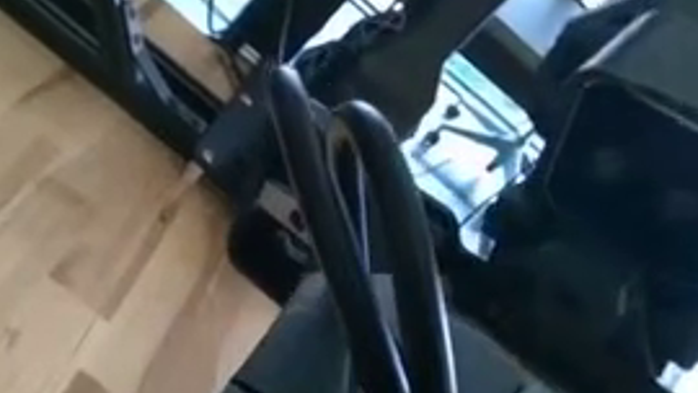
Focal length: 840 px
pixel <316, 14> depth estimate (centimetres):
102.0
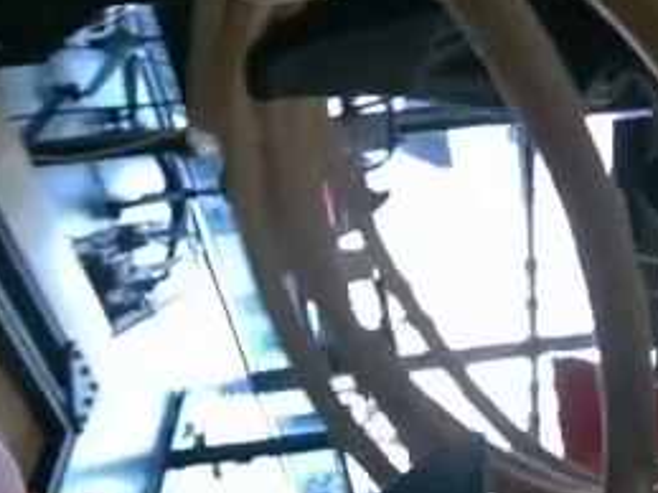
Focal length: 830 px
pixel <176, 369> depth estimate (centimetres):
393.3
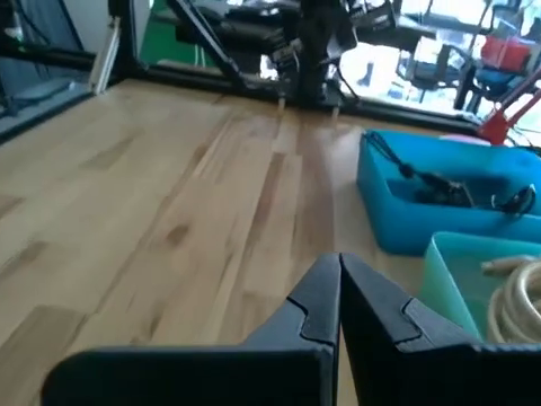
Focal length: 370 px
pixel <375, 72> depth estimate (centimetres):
312.5
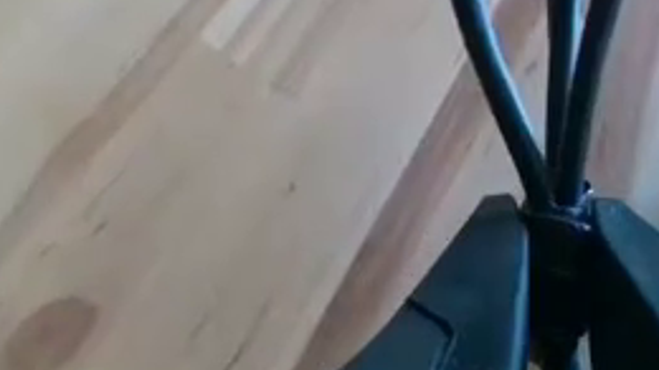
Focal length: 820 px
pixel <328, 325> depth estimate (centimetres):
28.3
